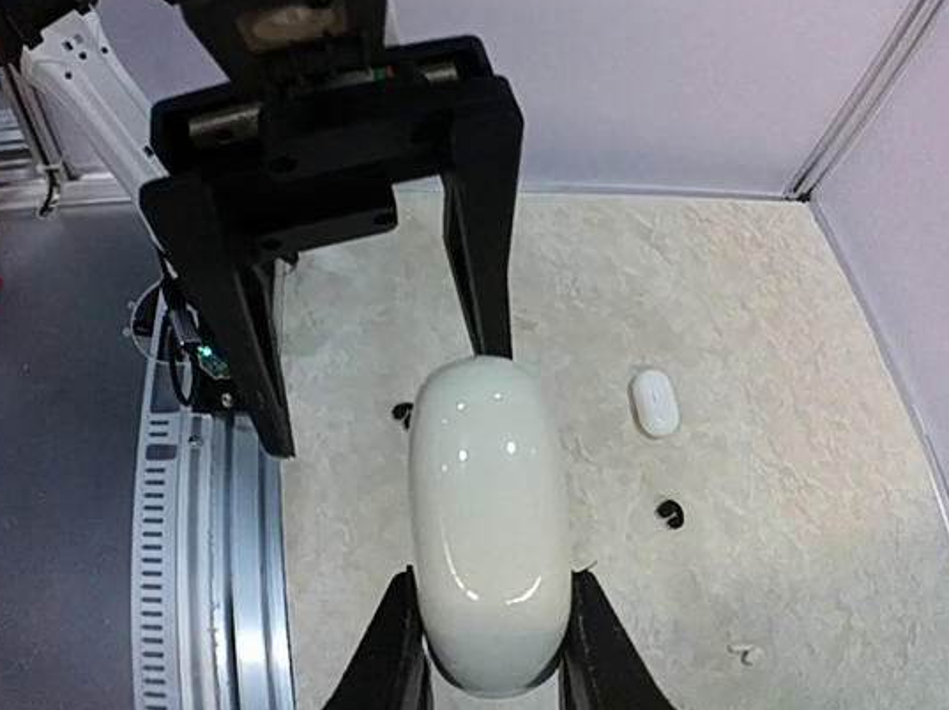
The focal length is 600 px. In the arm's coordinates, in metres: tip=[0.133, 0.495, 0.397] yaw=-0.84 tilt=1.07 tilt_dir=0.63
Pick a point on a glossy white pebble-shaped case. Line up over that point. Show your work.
Glossy white pebble-shaped case: at (485, 521)
Spot straight below the gripper: (494, 599)
Gap right in the picture ≈ -0.005 m
Gap up in the picture ≈ 0.007 m
Picture right, in the arm's axes = (cos(yaw), sin(yaw)) = (cos(-0.84), sin(-0.84)) = (0.667, -0.745)
Picture up, in the arm's axes = (-sin(yaw), cos(yaw)) = (0.745, 0.667)
Move = gap right × picture right + gap up × picture up = -0.005 × (0.667, -0.745) + 0.007 × (0.745, 0.667) = (0.002, 0.008) m
New position = tip + move = (0.133, 0.495) + (0.002, 0.008) = (0.135, 0.503) m
Distance to move = √(0.002² + 0.008²) = 0.008 m
Lined up to begin with (within 0.02 m)? 0.008 < 0.02, so yes
